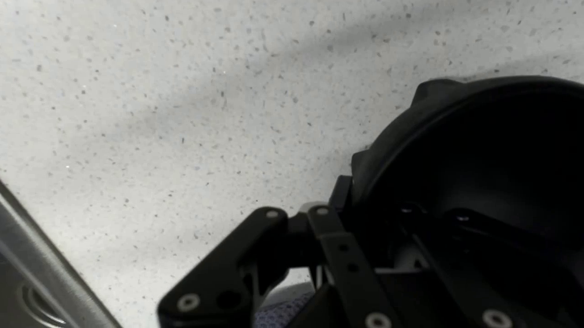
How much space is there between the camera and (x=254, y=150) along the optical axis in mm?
205

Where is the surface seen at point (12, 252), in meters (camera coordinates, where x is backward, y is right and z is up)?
(-0.251, -0.213, -0.069)

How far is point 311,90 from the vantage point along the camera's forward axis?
0.186m

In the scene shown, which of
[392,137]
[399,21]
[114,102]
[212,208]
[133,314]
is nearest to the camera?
[392,137]

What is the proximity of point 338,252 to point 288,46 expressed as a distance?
0.119 meters

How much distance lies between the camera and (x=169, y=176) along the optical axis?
216 millimetres

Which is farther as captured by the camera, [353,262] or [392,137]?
[392,137]

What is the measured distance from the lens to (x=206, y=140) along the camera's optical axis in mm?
203

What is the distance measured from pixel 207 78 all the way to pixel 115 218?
126 mm

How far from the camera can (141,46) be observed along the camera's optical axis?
0.178 meters

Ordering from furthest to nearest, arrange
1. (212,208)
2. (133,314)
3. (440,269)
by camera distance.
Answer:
(133,314) → (212,208) → (440,269)

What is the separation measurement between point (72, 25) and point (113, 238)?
146 mm

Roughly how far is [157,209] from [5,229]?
114mm

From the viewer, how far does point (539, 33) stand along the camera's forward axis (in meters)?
0.168

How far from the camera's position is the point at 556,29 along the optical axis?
167 mm

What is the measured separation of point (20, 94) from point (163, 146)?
3.33 inches

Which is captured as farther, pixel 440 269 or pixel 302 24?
pixel 302 24

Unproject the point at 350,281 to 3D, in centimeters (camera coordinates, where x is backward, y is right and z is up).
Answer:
(-8.2, 1.4, -3.0)

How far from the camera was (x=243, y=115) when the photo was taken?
0.637 ft

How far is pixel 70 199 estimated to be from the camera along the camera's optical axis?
0.746 ft

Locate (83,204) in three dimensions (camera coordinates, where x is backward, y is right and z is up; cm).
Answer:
(-22.9, -14.5, -3.1)

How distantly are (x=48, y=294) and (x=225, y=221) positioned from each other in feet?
0.564

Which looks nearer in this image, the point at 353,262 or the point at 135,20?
the point at 353,262
